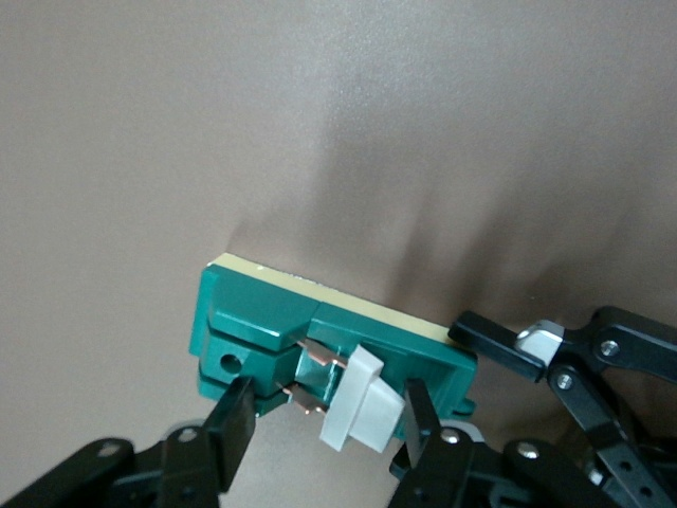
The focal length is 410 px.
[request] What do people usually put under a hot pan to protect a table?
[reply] A trivet or heatproof mat
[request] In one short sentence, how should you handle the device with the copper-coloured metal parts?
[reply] Hold it by its solid casing and avoid bending the exposed metal parts.
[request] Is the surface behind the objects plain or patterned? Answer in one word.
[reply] Plain
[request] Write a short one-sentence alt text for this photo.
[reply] Black robotic gripper fingers surround a green device with a white part and a pale yellow edge against a plain greyish surface.
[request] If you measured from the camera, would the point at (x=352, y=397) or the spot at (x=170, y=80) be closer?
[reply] The point at (x=352, y=397).
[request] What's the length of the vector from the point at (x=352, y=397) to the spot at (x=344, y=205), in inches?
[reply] 3.1 inches.
